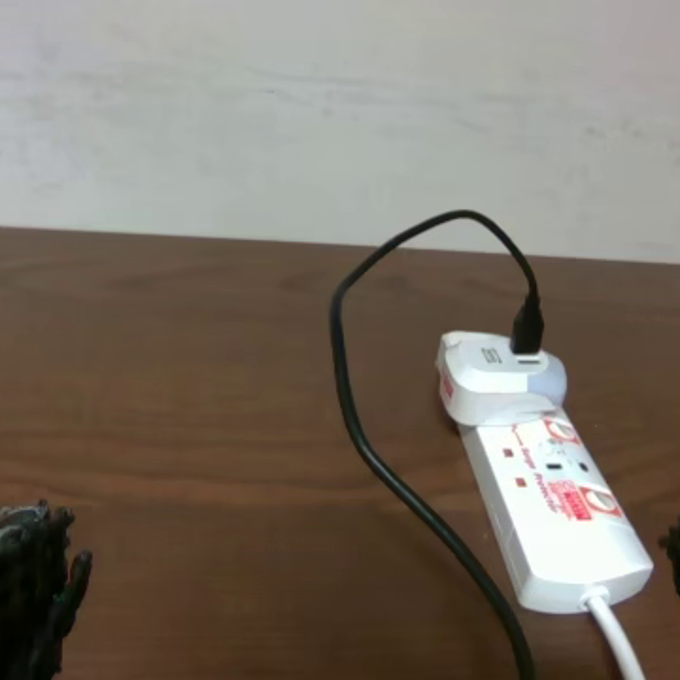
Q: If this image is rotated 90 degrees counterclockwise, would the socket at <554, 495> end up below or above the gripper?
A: above
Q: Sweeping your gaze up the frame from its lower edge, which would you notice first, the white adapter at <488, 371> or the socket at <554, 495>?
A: the socket
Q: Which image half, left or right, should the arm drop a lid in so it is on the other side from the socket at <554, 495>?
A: left
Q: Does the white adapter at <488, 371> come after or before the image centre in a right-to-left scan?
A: before
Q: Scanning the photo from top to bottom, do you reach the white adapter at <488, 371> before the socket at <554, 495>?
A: yes
